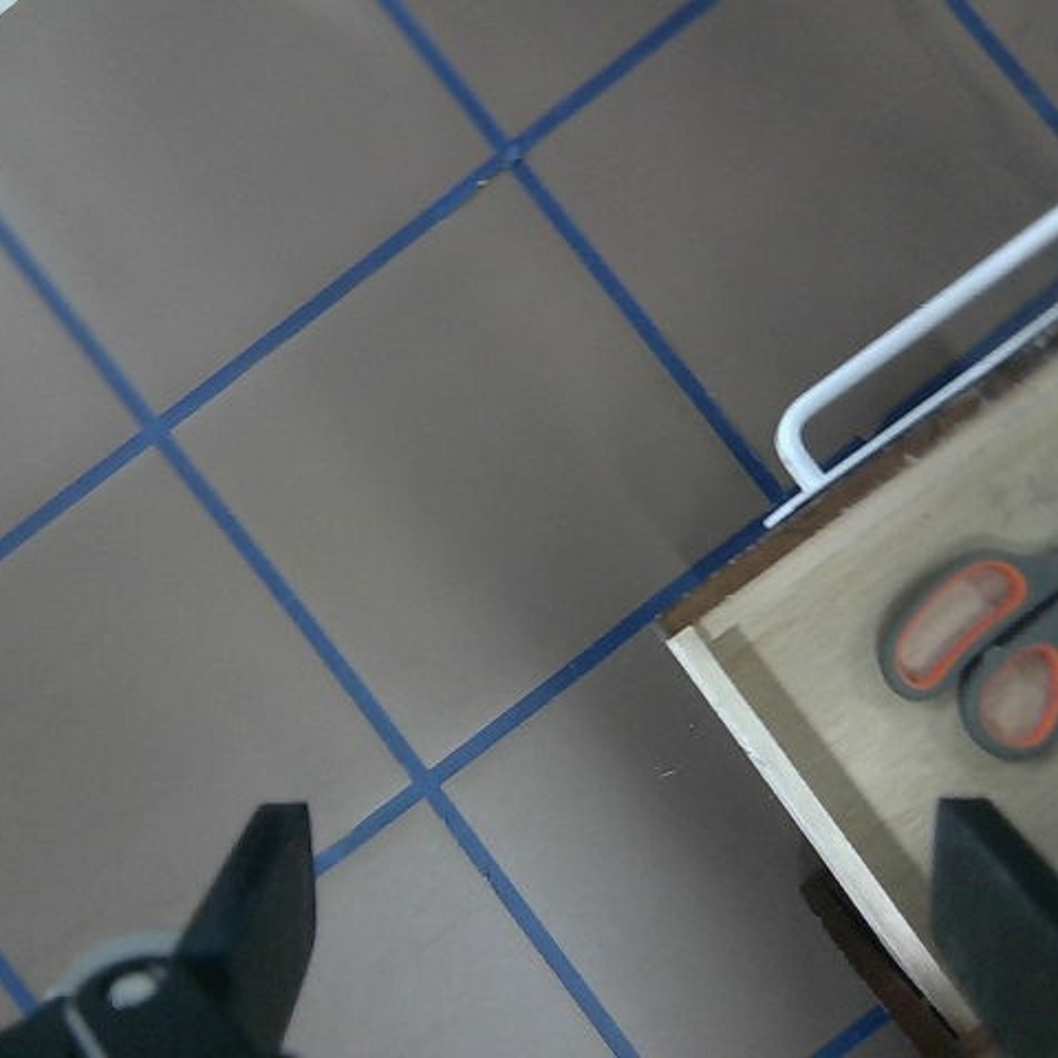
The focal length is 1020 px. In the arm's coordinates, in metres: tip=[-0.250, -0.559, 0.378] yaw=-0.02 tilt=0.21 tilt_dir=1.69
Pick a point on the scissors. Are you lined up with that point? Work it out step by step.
Scissors: at (995, 627)
Where the gripper would land: (585, 716)
Offset right in the image ≈ 0.163 m
Offset up in the image ≈ 0.043 m
Image right, in the arm's axes = (cos(yaw), sin(yaw)) = (cos(-0.02), sin(-0.02)) = (1.000, -0.020)
Image up, in the arm's axes = (-sin(yaw), cos(yaw)) = (0.020, 1.000)
Move = offset right * image right + offset up * image up = 0.163 * (1.000, -0.020) + 0.043 * (0.020, 1.000) = (0.164, 0.040) m
Goal = tip + move = (-0.250, -0.559) + (0.164, 0.040) = (-0.086, -0.519) m
Length of the move = sqrt(0.164^2 + 0.040^2) = 0.169 m
Lined up (within 0.02 m)? 0.169 >= 0.02, so no
